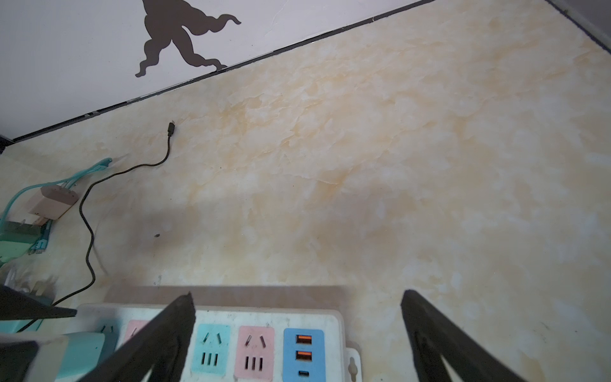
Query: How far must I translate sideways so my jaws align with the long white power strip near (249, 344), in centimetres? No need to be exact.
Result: left by 4 centimetres
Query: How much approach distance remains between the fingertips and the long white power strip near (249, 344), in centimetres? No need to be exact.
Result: 4 centimetres
